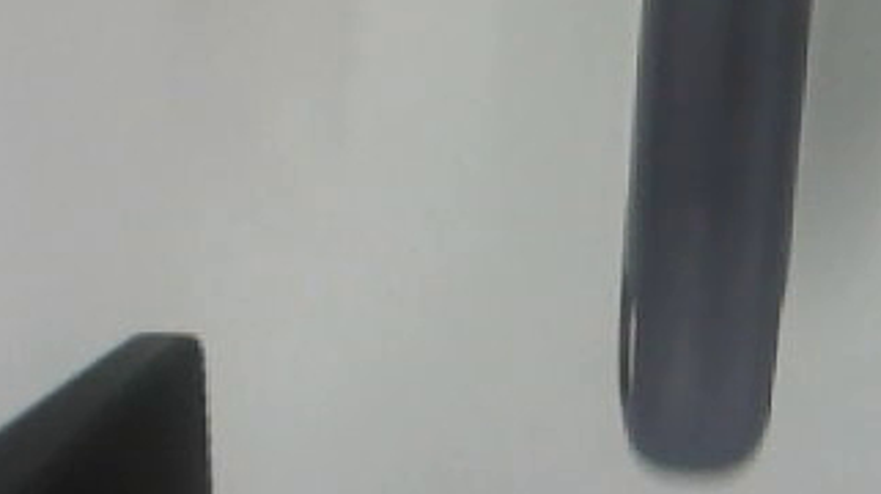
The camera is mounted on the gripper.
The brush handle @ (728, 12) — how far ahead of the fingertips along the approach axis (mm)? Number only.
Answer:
99
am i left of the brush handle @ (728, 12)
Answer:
yes
